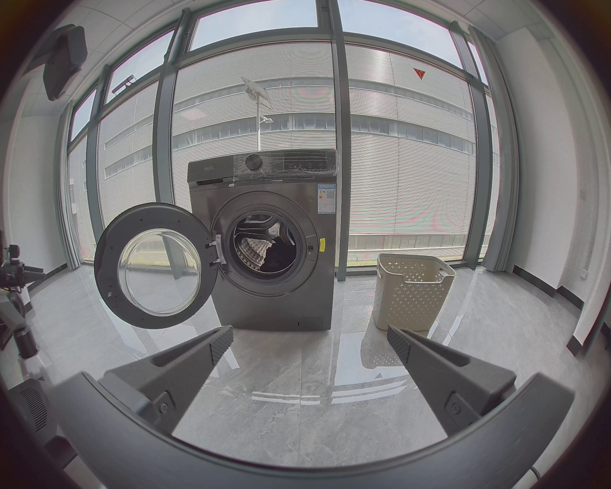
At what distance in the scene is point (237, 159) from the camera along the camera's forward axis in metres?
0.532

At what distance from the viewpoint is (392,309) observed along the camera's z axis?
2.330 feet

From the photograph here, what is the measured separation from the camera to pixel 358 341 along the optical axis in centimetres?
71.9

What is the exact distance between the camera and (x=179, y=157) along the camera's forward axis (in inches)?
43.09

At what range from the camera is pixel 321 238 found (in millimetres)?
627

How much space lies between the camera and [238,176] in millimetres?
542

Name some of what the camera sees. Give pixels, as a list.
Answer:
- wall (560,159)

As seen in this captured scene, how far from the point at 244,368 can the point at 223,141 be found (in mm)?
1467

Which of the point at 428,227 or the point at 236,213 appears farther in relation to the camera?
the point at 428,227

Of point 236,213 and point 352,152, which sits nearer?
point 236,213

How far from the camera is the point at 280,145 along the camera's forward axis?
1097 mm

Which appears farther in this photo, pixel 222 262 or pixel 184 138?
pixel 184 138

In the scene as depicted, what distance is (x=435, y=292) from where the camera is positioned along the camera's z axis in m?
0.635

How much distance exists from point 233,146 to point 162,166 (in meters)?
0.636

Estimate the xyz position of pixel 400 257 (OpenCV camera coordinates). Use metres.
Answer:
(0.531, 0.072, 0.861)

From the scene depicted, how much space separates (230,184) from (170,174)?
3.672 feet

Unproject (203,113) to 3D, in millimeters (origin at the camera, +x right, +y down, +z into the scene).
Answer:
(-831, -1065, 987)

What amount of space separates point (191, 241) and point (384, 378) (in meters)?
0.911
